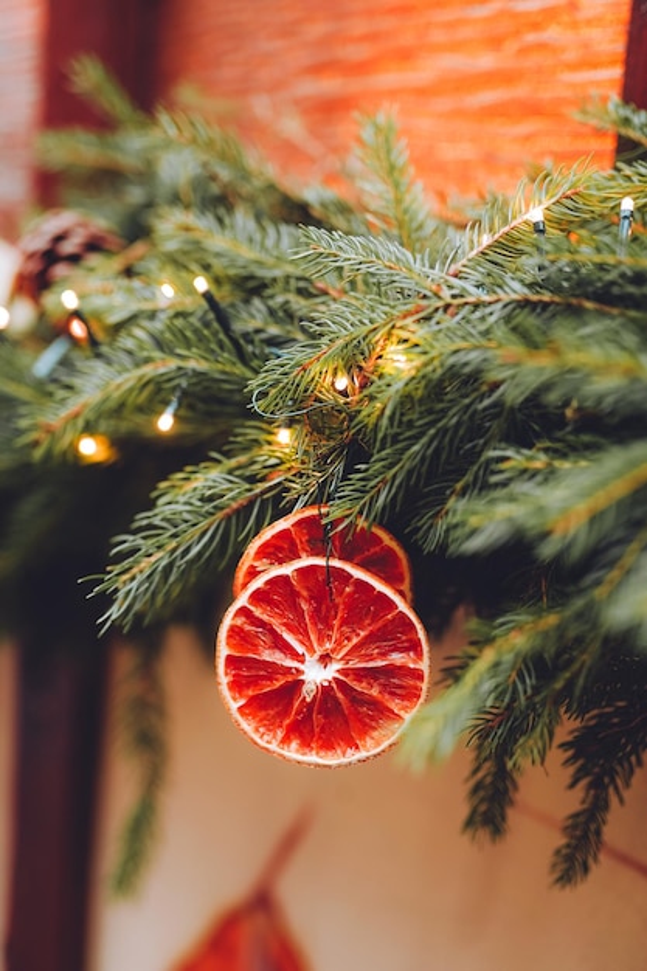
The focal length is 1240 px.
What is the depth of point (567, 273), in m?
0.374
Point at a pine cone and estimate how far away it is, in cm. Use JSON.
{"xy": [58, 250], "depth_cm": 52.3}
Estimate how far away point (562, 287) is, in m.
0.374
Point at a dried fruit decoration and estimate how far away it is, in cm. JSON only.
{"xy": [325, 545], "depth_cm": 38.4}
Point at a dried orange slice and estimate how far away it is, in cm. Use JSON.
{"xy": [321, 661], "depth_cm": 37.9}
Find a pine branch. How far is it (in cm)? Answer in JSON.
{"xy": [148, 765], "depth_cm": 62.5}
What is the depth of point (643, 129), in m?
0.413
